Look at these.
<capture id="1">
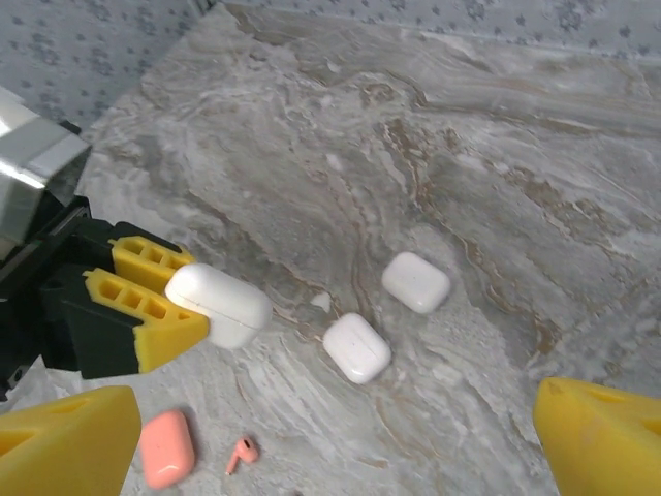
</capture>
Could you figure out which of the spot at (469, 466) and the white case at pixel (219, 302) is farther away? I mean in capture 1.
The spot at (469, 466)
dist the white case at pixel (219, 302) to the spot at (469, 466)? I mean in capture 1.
9.1 inches
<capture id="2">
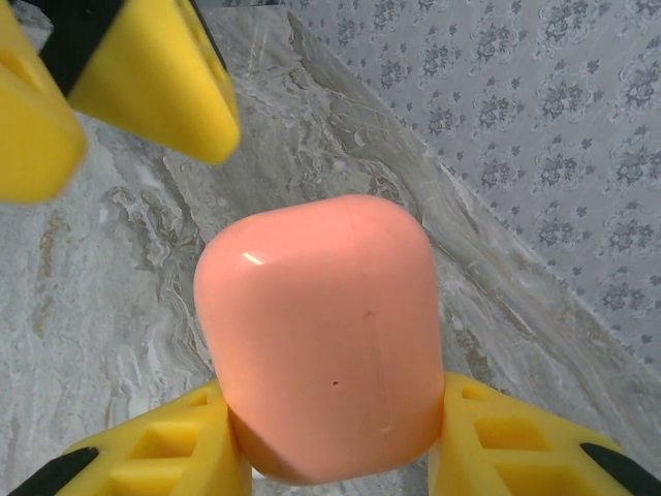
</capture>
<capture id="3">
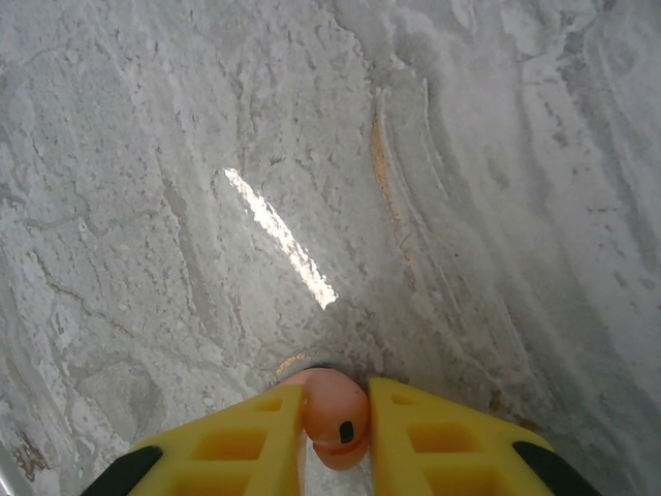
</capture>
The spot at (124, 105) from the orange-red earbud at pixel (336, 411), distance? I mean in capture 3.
3.8 inches
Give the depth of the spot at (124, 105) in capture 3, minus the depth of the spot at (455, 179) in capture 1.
-12.7 inches
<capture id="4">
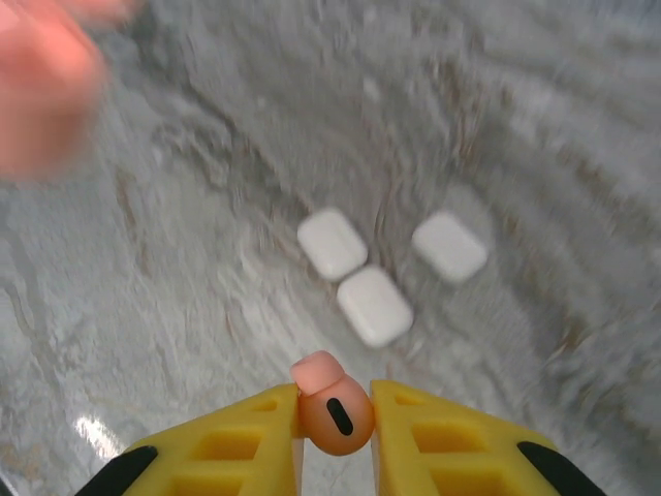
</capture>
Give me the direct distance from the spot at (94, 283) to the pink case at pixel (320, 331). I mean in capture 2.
13.7 inches
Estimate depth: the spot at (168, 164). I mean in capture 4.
15.3 inches
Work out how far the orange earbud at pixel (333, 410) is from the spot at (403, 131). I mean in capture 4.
14.0 inches
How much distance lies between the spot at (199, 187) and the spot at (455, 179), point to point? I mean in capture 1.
12.5 inches
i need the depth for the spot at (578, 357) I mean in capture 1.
12.6 inches
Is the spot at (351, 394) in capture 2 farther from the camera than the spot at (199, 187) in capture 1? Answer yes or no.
No
